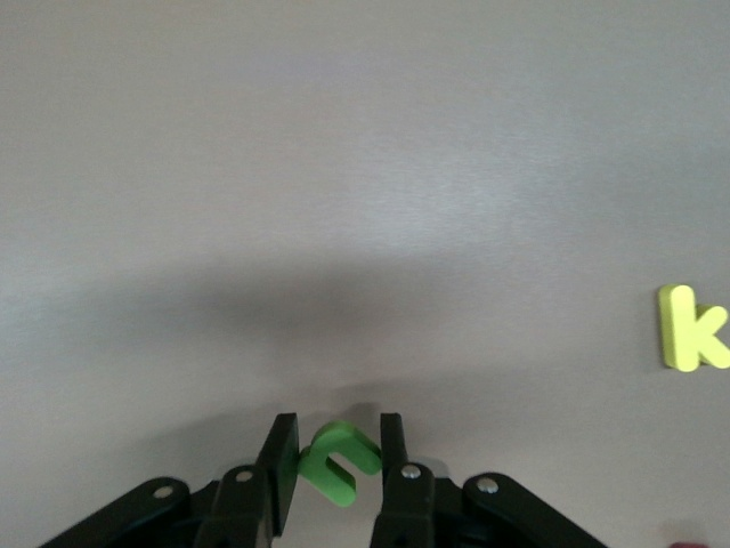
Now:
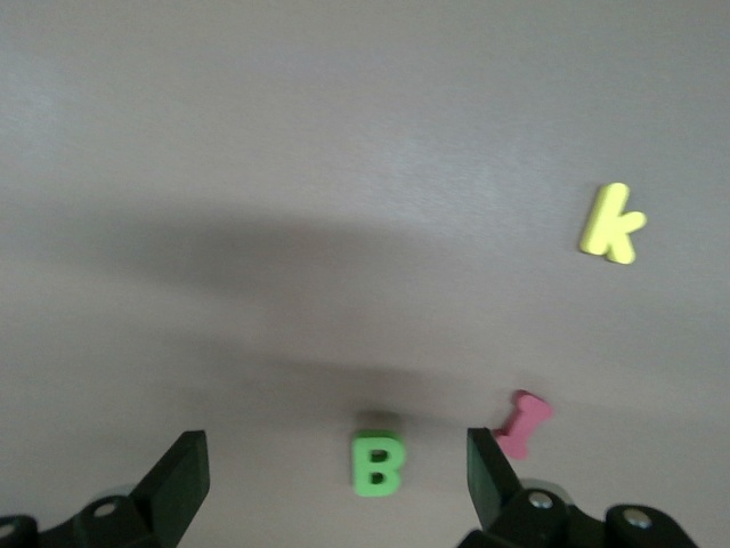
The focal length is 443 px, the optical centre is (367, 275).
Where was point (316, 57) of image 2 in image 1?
[294, 295]
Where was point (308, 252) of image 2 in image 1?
[373, 497]
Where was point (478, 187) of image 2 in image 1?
[524, 352]
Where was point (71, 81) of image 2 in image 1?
[57, 428]
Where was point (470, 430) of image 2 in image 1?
on the gripper
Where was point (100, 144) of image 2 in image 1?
[110, 477]
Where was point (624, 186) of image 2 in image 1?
[687, 288]
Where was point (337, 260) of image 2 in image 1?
hidden
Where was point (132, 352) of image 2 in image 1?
out of view
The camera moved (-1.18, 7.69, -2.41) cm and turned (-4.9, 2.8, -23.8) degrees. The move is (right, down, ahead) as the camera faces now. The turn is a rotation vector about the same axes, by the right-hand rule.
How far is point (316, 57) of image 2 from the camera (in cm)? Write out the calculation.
Match in image 1: (294, 295)
Lens distortion: small
With the camera's turn undone = (294, 295) rotated by (4.9, -2.8, 23.8) degrees = (278, 222)
Parallax in y = 222 - 57 = 165 px
Pixels from centre = 222 - 275 = -53 px
Depth = (focal length * move down - pixels from centre * move ahead) / parallax = (443 * 7.69 - (-53) * (-2.41)) / 165 = (3406.67 - 127.73) / 165 = 3278.94 / 165 = 19.9 cm
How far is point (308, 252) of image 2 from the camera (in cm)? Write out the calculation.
Match in image 1: (373, 497)
Lens distortion: small
With the camera's turn undone = (373, 497) rotated by (4.9, -2.8, 23.8) degrees = (272, 433)
Parallax in y = 433 - 252 = 181 px
Pixels from centre = 433 - 275 = 158 px
Depth = (focal length * move down - pixels from centre * move ahead) / parallax = (443 * 7.69 - 158 * (-2.41)) / 181 = (3406.67 - (-380.78)) / 181 = 3787.45 / 181 = 20.9 cm
